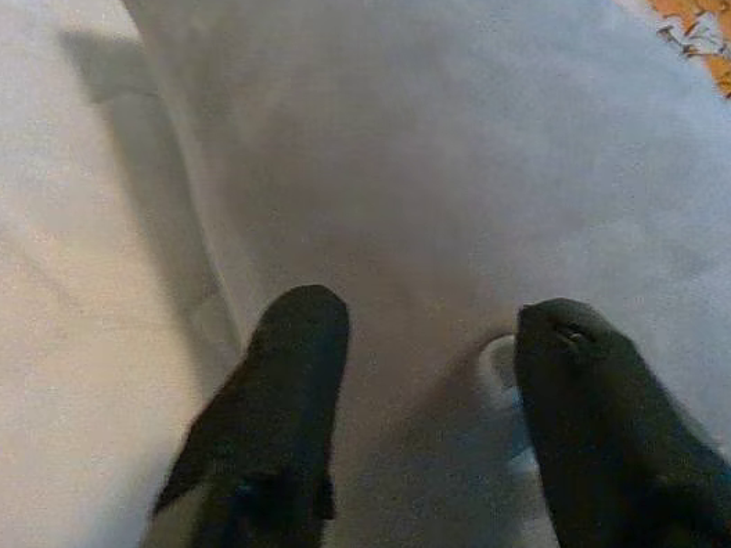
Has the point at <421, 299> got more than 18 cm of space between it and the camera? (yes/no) no
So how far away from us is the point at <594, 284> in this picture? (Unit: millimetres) about 118 mm
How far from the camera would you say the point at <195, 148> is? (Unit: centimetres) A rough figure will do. about 21 cm
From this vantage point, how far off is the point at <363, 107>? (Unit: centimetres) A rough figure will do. about 16 cm
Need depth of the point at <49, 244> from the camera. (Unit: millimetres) about 209 mm
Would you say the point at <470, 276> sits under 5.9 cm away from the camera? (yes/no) no
